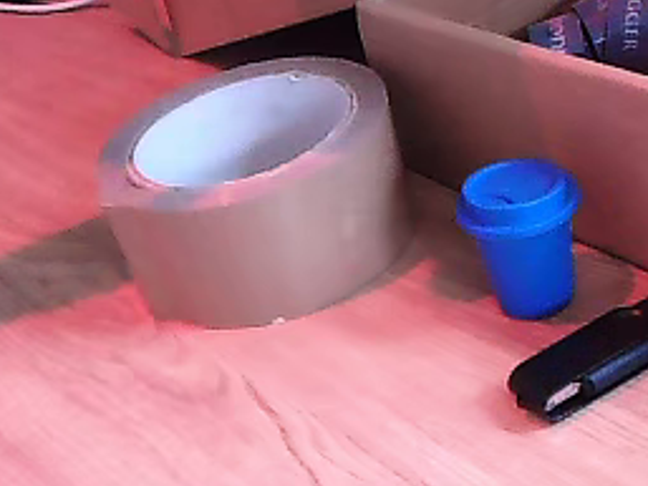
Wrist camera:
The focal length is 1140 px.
The distance from the camera to the spot at <44, 56> is 66.8cm.
The image puts the spot at <581, 16> at a depth of 45.2cm.
The distance from the camera to the spot at <308, 270> is 38.5cm.
Relative to the camera, the spot at <150, 368> sits at a depth of 38.7cm.
Comparing the spot at <608, 39> and the spot at <331, 137>, the more distant object is the spot at <608, 39>.
